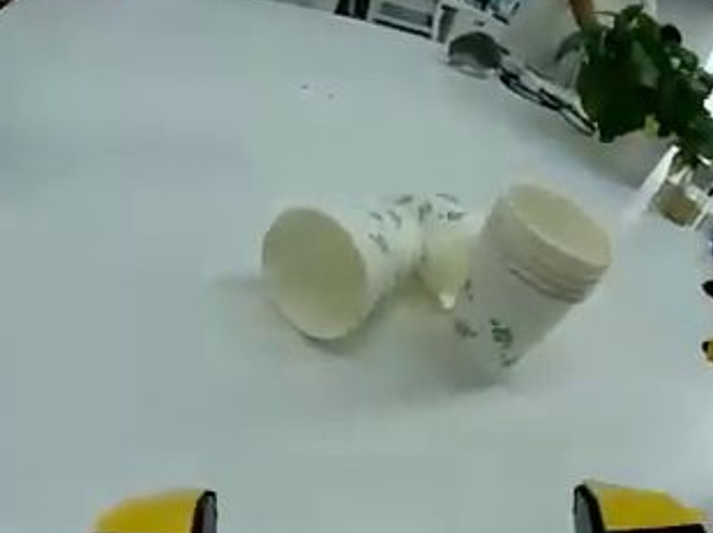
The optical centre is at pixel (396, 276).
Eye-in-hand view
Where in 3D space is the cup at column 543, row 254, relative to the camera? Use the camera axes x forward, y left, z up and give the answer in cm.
24.0, -7.5, 0.5

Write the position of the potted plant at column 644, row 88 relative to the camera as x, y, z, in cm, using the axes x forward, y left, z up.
70.1, -41.6, 29.6

